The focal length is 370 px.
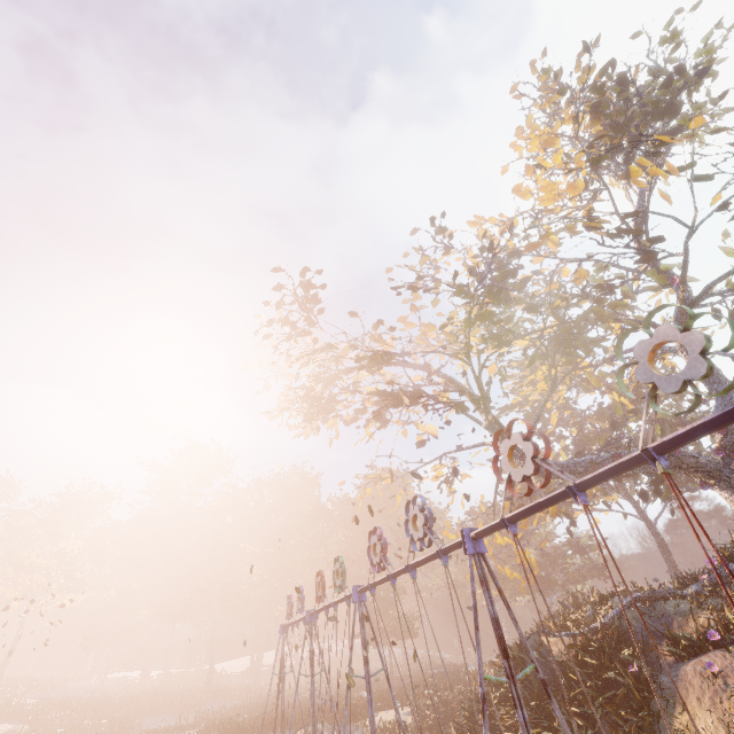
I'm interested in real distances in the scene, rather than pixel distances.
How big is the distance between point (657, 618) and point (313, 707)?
12.7 meters

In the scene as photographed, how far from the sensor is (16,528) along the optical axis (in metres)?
55.8

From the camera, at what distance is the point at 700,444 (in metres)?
21.7

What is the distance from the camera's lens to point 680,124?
22.0 m

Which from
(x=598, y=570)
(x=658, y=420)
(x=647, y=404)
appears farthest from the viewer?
(x=598, y=570)

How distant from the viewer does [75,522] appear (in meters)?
56.6

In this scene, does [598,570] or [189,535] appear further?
[189,535]

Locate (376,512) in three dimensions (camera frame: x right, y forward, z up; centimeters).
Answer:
(156, 5869, -2320)

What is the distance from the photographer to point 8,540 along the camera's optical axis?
171 ft

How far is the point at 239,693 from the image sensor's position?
48.2 m

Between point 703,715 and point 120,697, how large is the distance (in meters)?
63.4

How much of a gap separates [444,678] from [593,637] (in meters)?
28.6

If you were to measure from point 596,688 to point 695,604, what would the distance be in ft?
15.5

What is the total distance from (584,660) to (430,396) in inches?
465

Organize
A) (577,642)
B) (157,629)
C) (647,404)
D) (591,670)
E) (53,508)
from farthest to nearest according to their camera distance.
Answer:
(157,629) → (53,508) → (577,642) → (591,670) → (647,404)

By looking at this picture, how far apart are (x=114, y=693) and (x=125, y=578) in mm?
28685

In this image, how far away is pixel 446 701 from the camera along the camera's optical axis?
21719mm

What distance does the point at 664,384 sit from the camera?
154 inches

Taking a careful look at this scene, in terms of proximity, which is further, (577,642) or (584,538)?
(584,538)

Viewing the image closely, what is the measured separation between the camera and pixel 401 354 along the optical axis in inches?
723

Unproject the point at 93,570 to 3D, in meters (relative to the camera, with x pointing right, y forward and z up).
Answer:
(-41.32, 55.44, -30.75)

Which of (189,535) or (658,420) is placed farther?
(189,535)

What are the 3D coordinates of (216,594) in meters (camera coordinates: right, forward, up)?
(-25.29, 61.53, -38.17)
